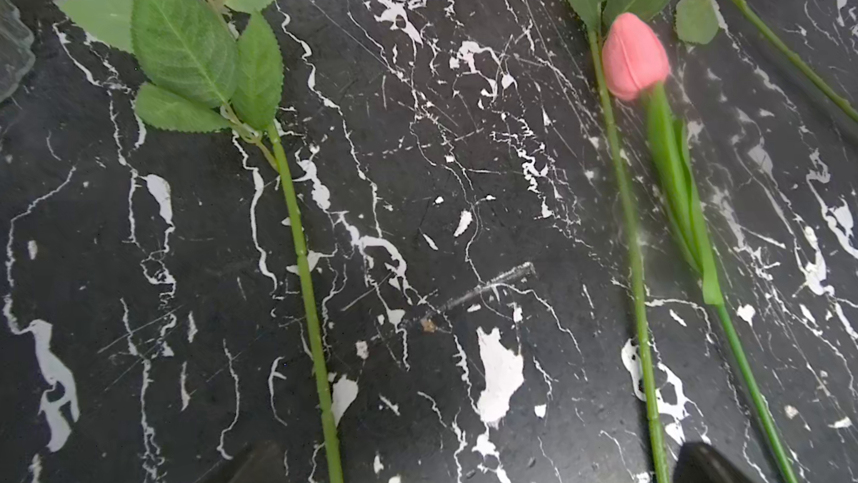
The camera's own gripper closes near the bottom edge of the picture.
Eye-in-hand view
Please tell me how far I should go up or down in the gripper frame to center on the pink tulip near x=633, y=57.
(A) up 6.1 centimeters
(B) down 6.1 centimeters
(A)
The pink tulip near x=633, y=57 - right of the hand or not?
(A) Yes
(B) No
(A)
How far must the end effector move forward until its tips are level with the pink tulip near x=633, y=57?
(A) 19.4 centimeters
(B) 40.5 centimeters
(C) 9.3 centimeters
(A)
